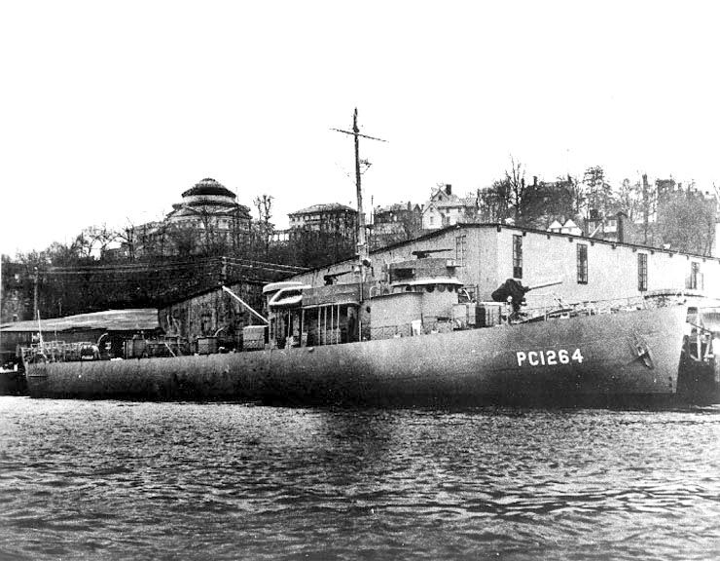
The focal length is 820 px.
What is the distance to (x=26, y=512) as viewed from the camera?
10.0 metres

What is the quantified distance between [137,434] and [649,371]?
13.1 meters

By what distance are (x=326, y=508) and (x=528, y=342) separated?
44.0ft

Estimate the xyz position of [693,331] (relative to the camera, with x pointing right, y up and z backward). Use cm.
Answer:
(1311, -201, -3225)

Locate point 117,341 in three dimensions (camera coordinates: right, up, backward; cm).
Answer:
(-1448, -363, -4888)

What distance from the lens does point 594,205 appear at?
66812 mm

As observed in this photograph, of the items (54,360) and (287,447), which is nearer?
(287,447)

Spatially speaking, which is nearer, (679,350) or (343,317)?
(679,350)

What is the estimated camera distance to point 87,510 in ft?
33.2

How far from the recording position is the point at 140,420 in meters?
22.8

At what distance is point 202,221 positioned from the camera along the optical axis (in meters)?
74.6

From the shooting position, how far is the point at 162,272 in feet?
202

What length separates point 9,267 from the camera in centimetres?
3781

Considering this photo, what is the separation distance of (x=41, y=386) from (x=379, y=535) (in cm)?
3695

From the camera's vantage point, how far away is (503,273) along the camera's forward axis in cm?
3219

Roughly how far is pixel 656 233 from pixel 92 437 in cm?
5090

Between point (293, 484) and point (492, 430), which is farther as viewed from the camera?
point (492, 430)

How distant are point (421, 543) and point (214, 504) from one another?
10.1 feet

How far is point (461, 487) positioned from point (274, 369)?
18305 mm

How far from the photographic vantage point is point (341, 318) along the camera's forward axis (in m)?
28.2

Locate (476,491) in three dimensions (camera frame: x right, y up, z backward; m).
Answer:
(1.54, -2.78, -10.82)

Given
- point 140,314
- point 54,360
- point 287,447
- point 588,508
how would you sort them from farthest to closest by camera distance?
point 140,314 → point 54,360 → point 287,447 → point 588,508

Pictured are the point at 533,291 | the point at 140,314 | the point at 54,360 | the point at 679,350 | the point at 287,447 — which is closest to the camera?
the point at 287,447
